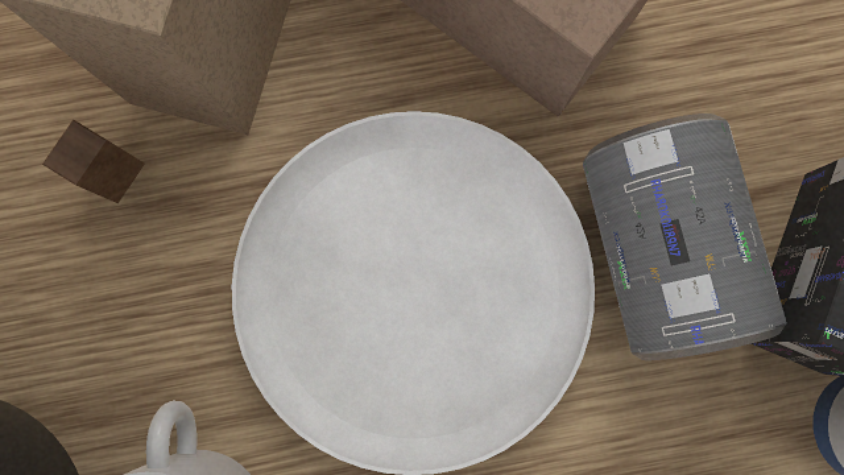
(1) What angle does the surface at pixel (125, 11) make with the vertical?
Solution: 90°
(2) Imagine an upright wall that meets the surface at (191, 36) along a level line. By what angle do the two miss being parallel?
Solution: 0°
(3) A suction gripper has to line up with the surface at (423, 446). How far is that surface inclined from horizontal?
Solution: 32°
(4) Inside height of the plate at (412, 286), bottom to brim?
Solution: 0.017m
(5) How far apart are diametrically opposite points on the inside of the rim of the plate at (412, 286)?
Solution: 0.187m
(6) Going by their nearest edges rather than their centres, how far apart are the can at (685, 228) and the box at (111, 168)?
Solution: 0.243m
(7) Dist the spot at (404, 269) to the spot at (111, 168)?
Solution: 0.165m
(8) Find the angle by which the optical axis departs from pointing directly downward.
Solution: 8°
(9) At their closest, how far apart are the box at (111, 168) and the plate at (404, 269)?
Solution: 0.075m
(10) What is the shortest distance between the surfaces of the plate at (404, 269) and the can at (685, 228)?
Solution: 0.007m
